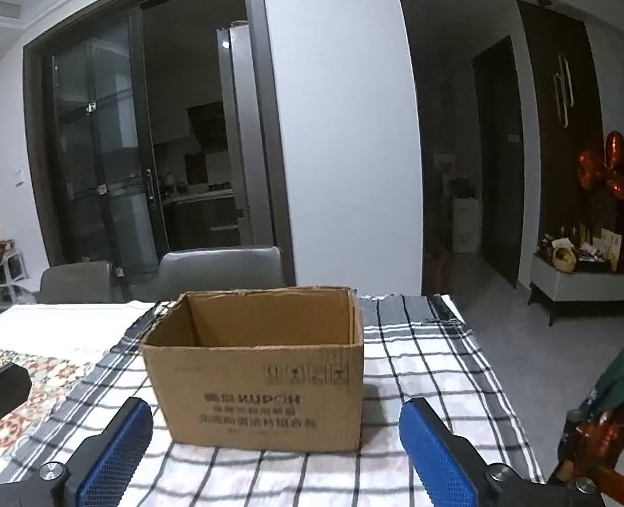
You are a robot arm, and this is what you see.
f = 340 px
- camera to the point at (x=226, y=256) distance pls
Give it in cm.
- around 87.3 cm
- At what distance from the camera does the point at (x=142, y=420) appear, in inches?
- around 3.8 in
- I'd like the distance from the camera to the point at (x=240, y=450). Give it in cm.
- around 35.4 cm
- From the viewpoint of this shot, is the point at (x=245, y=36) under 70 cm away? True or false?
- false
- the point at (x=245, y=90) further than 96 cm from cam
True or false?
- true
